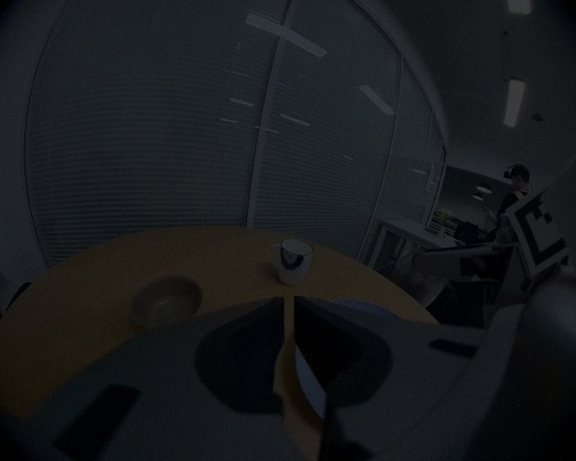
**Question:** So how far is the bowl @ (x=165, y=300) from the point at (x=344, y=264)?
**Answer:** Around 50.0 centimeters

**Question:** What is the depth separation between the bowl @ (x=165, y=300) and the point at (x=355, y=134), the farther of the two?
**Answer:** Around 57.9 centimeters

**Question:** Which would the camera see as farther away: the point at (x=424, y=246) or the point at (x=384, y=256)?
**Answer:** The point at (x=384, y=256)

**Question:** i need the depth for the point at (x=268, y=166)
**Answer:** Around 64.0 centimeters

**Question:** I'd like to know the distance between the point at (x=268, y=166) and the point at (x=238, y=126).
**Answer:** Around 20.7 centimeters

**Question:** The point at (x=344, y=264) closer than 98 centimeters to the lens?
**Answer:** Yep

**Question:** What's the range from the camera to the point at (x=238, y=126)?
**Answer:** Around 51.8 centimeters

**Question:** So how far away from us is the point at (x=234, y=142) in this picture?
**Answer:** Around 54.0 centimeters

